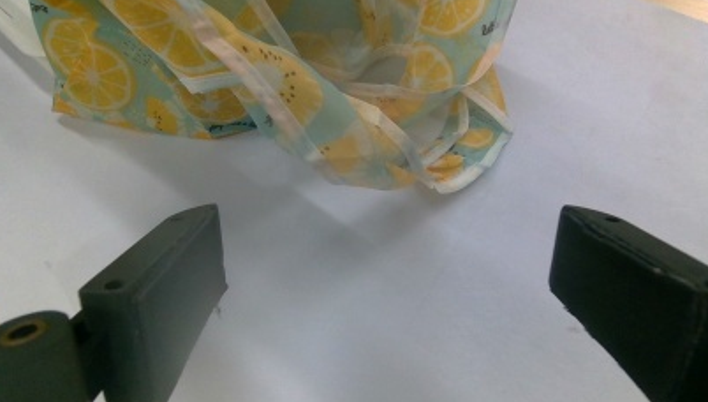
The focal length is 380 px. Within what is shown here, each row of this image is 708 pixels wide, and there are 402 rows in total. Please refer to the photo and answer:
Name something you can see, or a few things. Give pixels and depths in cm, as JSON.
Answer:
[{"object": "cloth", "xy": [287, 66], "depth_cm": 12.0}]

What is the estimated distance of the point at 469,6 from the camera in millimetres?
189

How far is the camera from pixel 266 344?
20.6 centimetres

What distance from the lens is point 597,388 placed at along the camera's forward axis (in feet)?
0.619

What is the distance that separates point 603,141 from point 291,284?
227 millimetres

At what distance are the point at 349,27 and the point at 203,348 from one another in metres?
0.197

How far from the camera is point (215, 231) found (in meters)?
0.091

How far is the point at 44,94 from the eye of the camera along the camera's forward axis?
304mm

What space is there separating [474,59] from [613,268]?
15.7 cm

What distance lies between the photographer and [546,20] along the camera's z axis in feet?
1.050

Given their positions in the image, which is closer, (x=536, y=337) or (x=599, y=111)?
(x=536, y=337)

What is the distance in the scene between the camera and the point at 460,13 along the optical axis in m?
0.193

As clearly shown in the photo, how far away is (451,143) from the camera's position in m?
0.249

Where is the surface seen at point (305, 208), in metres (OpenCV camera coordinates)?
(-0.031, 0.005, 0.244)

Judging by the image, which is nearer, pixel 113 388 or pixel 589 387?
pixel 113 388

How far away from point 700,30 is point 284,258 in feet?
1.208

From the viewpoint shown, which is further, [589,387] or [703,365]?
[589,387]

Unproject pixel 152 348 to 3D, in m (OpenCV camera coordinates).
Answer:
(-0.034, 0.025, 0.064)
